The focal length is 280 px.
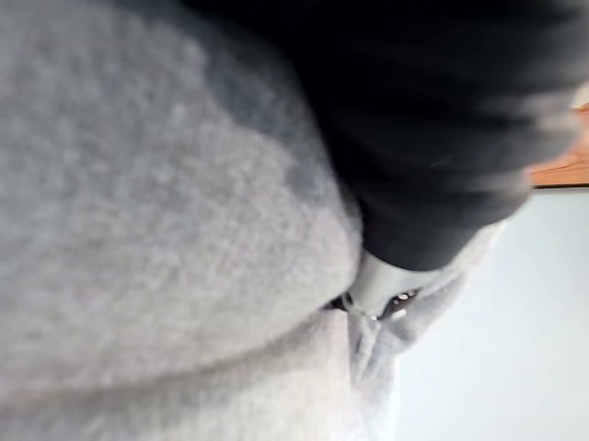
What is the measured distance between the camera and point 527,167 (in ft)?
0.18

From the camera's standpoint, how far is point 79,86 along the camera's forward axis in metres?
0.04

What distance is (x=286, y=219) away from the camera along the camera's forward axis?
0.06 m

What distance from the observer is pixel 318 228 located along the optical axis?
2.59 inches

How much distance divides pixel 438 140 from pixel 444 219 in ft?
0.06

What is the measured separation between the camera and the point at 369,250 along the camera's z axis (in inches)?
2.86

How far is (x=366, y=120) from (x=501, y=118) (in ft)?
0.07

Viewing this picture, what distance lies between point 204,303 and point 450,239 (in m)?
0.06

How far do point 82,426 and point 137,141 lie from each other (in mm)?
52

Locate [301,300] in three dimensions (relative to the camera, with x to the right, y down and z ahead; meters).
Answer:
(0.000, 0.018, 0.071)

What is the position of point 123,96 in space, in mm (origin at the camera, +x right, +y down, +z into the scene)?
(-28, -21, 44)

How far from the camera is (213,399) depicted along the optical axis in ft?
0.21

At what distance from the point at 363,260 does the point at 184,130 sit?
2.07 inches

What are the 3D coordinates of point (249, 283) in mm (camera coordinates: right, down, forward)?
(-12, 12, 61)

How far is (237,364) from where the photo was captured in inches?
2.70

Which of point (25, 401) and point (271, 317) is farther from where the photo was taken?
point (271, 317)

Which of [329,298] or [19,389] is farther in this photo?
[329,298]

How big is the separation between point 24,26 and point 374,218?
0.07m

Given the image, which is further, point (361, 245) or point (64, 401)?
point (361, 245)

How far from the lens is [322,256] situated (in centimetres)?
6.9

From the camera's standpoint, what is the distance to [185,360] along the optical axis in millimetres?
60
